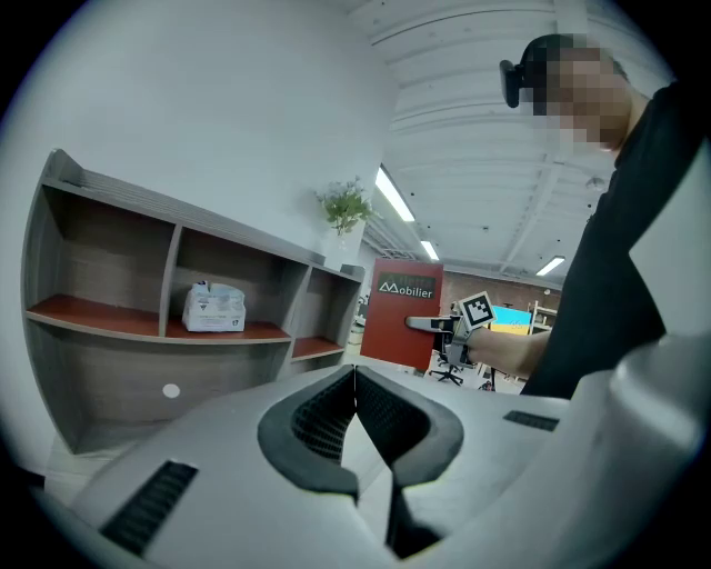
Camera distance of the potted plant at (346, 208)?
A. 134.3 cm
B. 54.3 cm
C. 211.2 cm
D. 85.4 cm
B. 54.3 cm

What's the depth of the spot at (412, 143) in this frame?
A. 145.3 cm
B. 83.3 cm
A. 145.3 cm

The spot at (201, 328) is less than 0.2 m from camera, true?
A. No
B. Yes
A. No

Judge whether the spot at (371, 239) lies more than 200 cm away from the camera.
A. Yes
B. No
A. Yes

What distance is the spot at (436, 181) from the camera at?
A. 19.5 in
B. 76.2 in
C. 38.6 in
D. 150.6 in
B. 76.2 in

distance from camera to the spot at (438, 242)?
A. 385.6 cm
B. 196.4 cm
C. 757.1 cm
A. 385.6 cm

